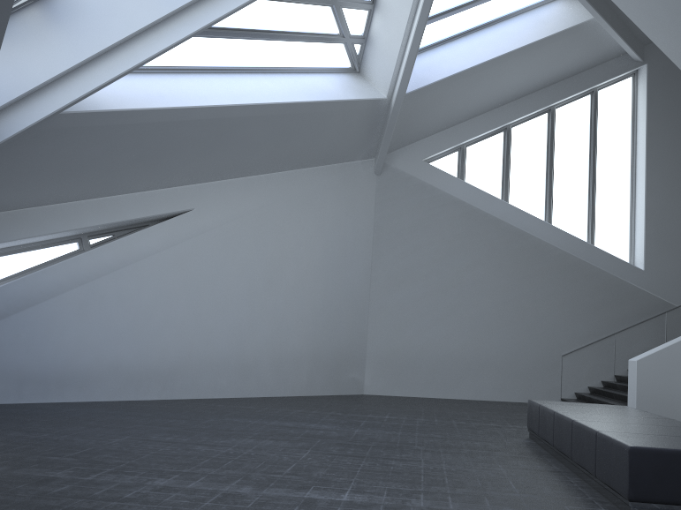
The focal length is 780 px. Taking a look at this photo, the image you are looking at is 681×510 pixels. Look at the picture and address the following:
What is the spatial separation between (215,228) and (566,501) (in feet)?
33.5

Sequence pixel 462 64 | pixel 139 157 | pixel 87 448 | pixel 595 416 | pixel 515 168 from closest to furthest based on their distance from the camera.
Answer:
1. pixel 87 448
2. pixel 595 416
3. pixel 139 157
4. pixel 462 64
5. pixel 515 168

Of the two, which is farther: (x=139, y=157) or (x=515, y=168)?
(x=515, y=168)

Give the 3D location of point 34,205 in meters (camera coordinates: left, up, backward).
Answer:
(5.00, 0.82, -12.89)

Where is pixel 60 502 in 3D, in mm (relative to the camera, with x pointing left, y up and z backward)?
(1996, -1766, -5649)

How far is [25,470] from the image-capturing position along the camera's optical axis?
267 inches

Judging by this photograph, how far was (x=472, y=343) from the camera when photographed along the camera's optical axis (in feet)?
66.1

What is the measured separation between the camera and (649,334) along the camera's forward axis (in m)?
21.1

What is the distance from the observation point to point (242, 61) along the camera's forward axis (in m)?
15.6

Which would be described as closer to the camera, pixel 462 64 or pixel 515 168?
pixel 462 64

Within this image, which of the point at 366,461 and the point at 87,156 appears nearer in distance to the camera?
the point at 366,461

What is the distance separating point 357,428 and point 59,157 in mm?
6312

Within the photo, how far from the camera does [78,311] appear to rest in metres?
13.1

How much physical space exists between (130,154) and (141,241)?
1643 millimetres

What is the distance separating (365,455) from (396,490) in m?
2.02

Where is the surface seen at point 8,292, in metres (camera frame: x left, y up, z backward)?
(5.15, -0.58, -12.26)

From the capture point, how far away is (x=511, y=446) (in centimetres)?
1056

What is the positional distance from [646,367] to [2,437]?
10449 millimetres

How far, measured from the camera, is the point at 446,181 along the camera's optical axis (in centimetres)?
2044

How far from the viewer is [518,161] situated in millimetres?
21517

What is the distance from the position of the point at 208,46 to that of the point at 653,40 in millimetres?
8368

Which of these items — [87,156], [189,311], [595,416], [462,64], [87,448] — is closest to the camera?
[87,448]

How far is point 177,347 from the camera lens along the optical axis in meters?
14.8
